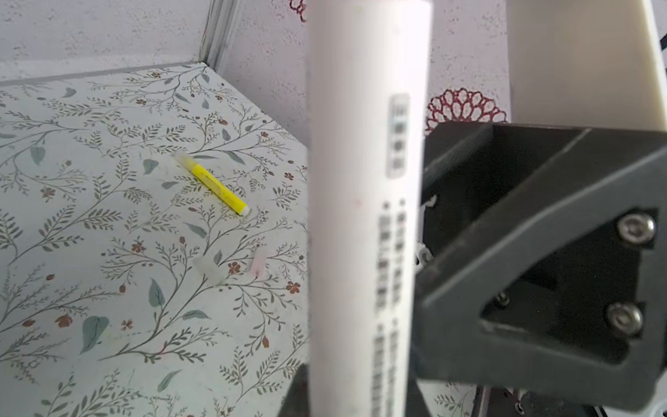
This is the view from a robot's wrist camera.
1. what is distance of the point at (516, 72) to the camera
12.4 cm.
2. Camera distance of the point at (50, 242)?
41.1 cm.
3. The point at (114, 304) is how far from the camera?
39.8 cm.
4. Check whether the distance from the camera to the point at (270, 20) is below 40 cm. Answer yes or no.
No.
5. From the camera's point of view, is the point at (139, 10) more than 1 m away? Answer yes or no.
No.
